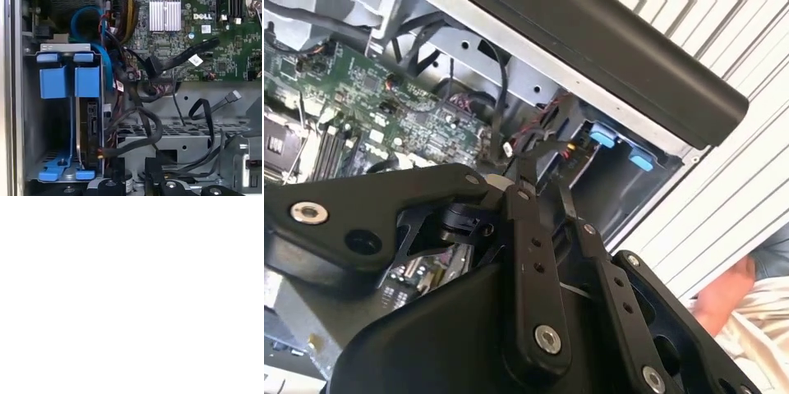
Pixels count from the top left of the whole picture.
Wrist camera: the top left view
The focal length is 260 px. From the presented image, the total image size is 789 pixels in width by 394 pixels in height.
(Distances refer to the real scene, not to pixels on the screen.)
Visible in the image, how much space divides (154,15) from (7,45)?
22.2cm

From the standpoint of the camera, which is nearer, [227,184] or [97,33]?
[227,184]

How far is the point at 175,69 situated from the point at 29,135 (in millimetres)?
217

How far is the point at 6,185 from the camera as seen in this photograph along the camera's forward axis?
1.241 ft

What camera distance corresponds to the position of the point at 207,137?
0.954 feet

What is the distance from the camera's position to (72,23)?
0.918ft

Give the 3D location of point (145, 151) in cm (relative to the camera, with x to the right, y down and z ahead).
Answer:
(1.5, 5.9, 28.7)

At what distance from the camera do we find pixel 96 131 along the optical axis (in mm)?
231

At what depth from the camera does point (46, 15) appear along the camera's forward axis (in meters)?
0.25

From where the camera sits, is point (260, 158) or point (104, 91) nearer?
point (104, 91)

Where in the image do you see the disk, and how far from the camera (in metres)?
(91, 124), 0.229 metres

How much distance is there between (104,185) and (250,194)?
0.23 m

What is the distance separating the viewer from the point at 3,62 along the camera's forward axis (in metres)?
0.37

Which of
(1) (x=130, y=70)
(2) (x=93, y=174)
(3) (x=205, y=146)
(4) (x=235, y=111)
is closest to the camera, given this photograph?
(2) (x=93, y=174)

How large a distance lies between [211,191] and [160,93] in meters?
0.25

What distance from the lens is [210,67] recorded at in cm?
36.7

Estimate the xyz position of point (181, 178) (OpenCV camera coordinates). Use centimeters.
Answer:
(5.2, 8.5, 27.3)

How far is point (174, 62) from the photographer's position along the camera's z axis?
360 millimetres
